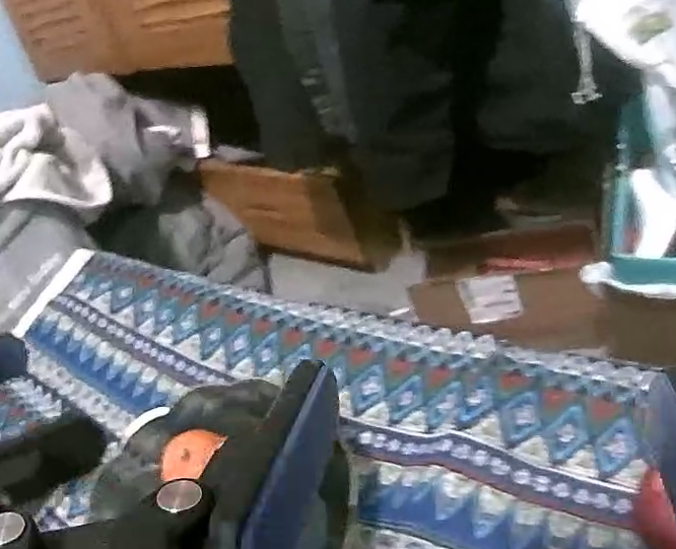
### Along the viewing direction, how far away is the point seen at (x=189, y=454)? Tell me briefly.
The point seen at (x=189, y=454) sits 18.2 in from the camera.

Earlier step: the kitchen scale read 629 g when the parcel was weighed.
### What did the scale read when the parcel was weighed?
629 g

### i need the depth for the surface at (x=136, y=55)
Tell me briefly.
The surface at (x=136, y=55) sits 39.6 in from the camera.

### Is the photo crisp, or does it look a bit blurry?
It looks rather blurry, with soft, smeared detail.

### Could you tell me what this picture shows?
A black and blue gripper reaches over a blue patterned fabric surface with a dark object bearing an orange patch on it, in a cluttered room with dark hanging clothes, wooden drawers, a cardboard box and a teal bin.

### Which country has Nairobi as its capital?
Kenya

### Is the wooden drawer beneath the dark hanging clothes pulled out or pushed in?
The wooden drawer is pulled out.

